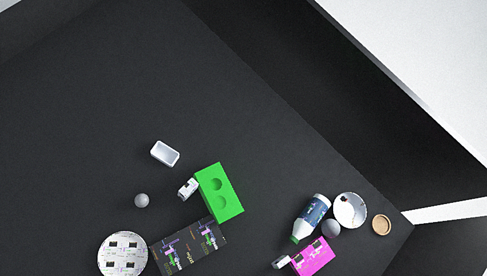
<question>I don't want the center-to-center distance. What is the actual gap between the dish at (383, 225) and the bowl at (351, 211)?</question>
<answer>42 mm</answer>
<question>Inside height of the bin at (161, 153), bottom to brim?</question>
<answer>22 mm</answer>
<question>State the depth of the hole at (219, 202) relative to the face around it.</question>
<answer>4 mm</answer>
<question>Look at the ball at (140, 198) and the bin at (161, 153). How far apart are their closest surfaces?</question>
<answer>107 mm</answer>
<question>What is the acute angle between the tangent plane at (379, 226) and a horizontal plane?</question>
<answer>0 degrees</answer>
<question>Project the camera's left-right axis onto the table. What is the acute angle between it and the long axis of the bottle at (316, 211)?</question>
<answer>50 degrees</answer>
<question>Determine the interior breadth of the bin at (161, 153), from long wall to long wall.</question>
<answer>40 mm</answer>
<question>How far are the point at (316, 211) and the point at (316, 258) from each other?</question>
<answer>136 mm</answer>
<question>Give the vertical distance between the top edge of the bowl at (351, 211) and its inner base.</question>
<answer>33 mm</answer>
